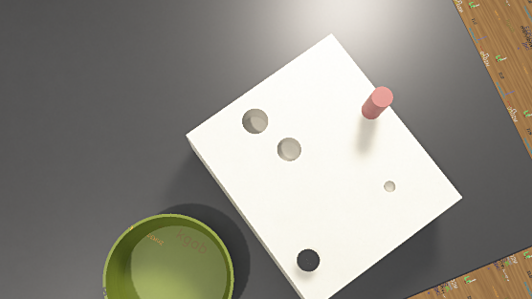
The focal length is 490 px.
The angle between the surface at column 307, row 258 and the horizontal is 0°.
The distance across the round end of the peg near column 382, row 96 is 1.9 centimeters.
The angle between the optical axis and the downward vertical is 13°.
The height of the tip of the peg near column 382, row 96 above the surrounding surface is 4.0 centimeters.
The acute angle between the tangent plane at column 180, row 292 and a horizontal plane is 0°.
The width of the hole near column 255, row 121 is 2.6 centimeters.
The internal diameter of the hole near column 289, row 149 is 2.4 centimeters.
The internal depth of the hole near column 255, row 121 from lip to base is 3.0 centimeters.
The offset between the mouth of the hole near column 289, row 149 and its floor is 1.8 centimeters.
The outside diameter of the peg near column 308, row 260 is 2.1 centimeters.
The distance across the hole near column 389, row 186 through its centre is 1.2 centimeters.
